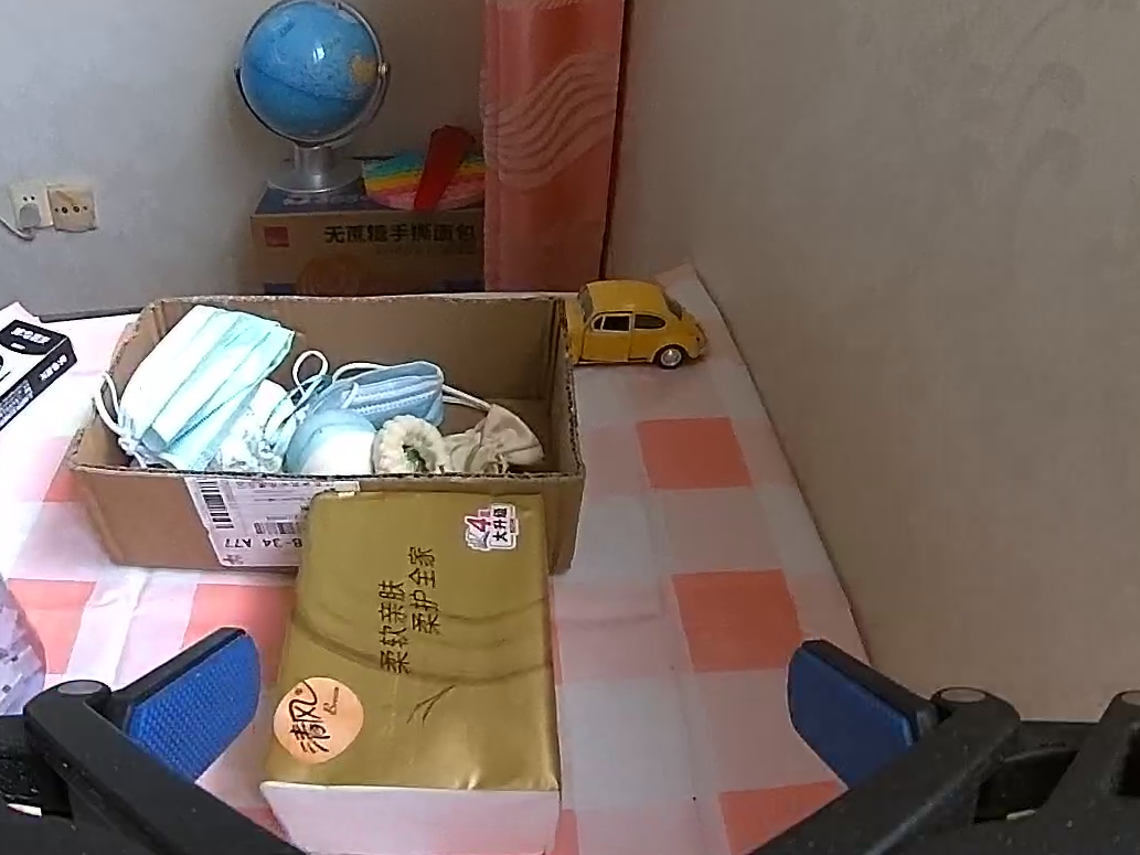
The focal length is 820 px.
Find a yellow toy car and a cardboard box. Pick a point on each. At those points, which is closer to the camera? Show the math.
Yellow toy car: at (632, 340), depth ~ 49.3 cm
Cardboard box: at (155, 516), depth ~ 33.7 cm
Compare the depths: 33.7 < 49.3
Closer: cardboard box
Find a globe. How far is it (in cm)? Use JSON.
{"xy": [312, 70], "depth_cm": 97.1}
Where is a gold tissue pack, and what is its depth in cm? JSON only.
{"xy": [434, 643], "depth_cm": 27.3}
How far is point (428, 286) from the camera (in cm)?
115.1
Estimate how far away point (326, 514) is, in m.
0.32
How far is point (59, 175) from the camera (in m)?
1.19
